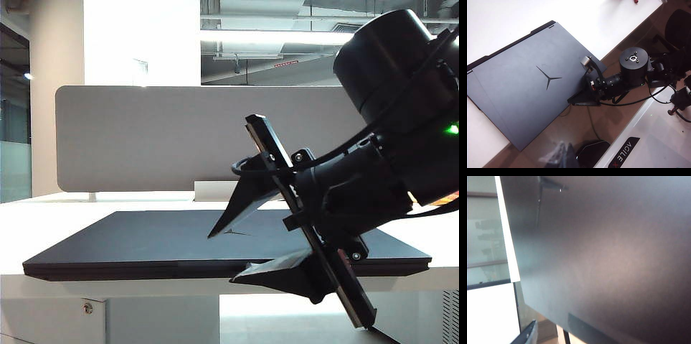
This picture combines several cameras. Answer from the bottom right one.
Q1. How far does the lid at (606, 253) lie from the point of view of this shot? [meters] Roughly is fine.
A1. 0.06 m

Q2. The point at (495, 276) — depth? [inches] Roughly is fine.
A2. 87 in

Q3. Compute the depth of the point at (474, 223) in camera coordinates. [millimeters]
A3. 2081 mm

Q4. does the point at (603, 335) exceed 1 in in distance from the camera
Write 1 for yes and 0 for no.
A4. 1

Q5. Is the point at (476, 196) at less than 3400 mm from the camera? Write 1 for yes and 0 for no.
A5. 1

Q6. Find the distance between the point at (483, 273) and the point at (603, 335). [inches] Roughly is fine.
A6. 97 in

